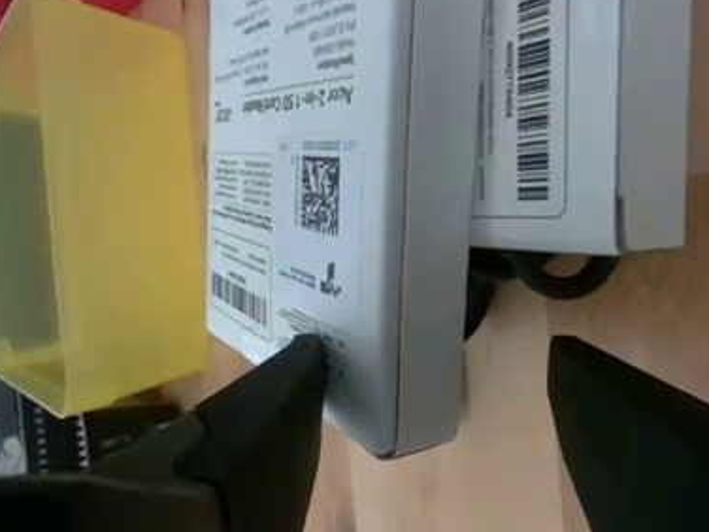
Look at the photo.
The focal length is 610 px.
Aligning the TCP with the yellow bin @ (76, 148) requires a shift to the left.
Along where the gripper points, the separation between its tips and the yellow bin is 0.166 meters.
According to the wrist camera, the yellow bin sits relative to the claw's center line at 0.011 meters up.
